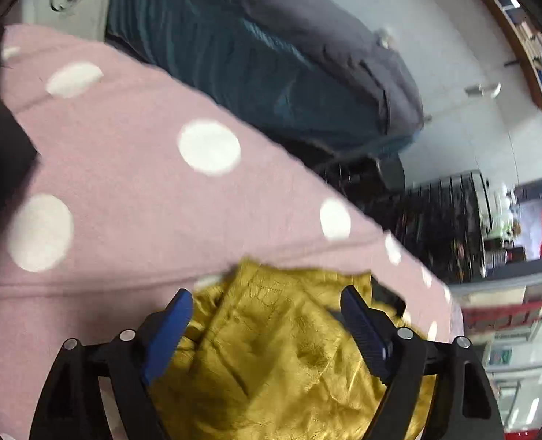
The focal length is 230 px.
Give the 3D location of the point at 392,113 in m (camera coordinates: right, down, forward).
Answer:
(0.341, -0.303, 0.513)

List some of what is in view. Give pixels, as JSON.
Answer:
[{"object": "gold satin jacket", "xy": [290, 377]}]

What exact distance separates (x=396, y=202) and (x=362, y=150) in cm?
71.1

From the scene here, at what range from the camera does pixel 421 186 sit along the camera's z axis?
116.5cm

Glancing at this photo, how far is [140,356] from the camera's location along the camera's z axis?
0.06 metres

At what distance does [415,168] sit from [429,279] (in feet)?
3.08

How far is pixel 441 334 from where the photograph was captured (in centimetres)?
48.8

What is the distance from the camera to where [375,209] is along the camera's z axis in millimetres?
1332

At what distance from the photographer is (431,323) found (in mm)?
467

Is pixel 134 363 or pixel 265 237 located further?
pixel 265 237

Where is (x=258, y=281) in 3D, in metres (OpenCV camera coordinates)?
(-0.011, 0.057, 0.201)

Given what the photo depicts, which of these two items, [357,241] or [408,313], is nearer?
[357,241]

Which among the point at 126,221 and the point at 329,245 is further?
the point at 329,245

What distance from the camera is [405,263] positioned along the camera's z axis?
0.43 m

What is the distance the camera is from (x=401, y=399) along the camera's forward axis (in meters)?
0.04

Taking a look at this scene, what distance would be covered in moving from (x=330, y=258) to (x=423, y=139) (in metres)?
1.19

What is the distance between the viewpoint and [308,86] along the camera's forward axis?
58.1 cm

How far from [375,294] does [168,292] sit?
29.6 cm
